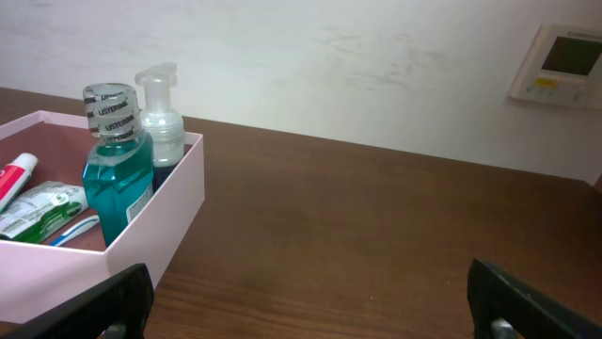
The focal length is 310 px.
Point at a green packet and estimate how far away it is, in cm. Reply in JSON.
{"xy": [51, 203], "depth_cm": 30.8}
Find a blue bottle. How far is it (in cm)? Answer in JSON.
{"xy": [118, 169], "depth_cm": 20.8}
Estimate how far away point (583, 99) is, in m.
0.542
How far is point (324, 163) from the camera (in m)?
0.534
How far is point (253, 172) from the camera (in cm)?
47.7
